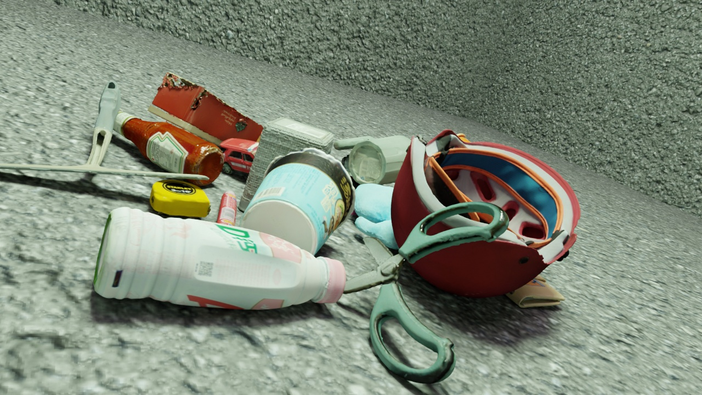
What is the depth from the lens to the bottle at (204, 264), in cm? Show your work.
Edge pixels: (99, 249), (343, 291)
True size across the view ≈ 20.3 cm
Apparent size = √((343 − 99)² + (291 − 249)²) = 248 px
Focal length ≈ 500 px
Distance = focal length × true size ÷ apparent size = 500 × 20.3 ÷ 248 = 40.9 cm
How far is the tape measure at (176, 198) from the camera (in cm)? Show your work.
Edge pixels: (150, 194), (210, 203)
True size across the view ≈ 6.6 cm
Apparent size = √((210 − 150)² + (203 − 194)²) = 61 px
Distance = focal length × true size ÷ apparent size = 500 × 6.6 ÷ 61 = 54.1 cm
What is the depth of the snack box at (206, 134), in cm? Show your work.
Edge pixels: (154, 113), (260, 133)
True size across the view ≈ 19.5 cm
Apparent size = √((260 − 154)² + (133 − 113)²) = 108 px
Distance = focal length × true size ÷ apparent size = 500 × 19.5 ÷ 108 = 90.3 cm
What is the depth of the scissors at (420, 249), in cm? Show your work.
Edge pixels: (477, 202), (408, 380)
True size across the view ≈ 16.6 cm
Apparent size = √((477 − 408)² + (380 − 202)²) = 191 px
Distance = focal length × true size ÷ apparent size = 500 × 16.6 ÷ 191 = 43.5 cm
